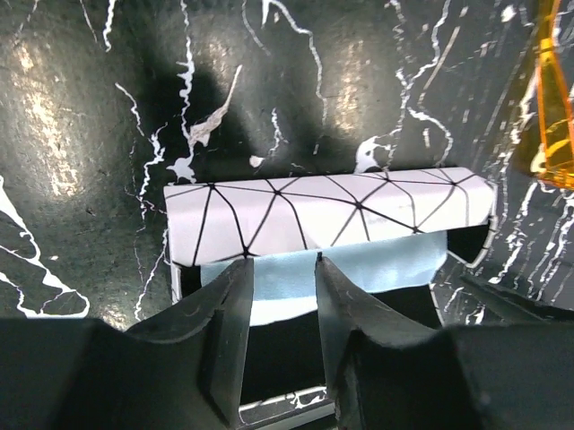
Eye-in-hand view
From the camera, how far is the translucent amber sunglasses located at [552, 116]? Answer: It's about 19.0 cm away.
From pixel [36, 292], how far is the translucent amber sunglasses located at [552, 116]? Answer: Just about 26.9 cm.
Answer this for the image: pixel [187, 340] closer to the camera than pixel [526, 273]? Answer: Yes
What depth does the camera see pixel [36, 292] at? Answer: It's about 14.6 cm away.
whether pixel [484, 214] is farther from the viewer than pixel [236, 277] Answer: Yes
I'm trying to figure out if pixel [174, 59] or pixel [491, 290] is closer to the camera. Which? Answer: Pixel [174, 59] is closer.
